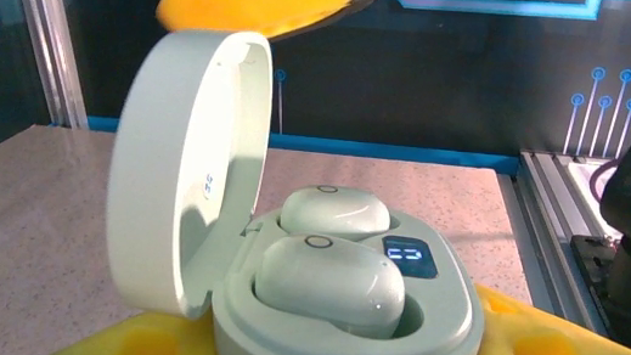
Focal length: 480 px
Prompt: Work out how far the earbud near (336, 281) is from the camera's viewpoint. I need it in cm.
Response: It's 6.1 centimeters away.

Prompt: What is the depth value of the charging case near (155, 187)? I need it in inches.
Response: The depth is 2.0 inches.

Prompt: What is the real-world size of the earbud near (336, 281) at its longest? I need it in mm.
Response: Somewhere around 20 millimeters.

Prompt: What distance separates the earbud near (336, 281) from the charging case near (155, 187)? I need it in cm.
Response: 2.5 centimeters or so.

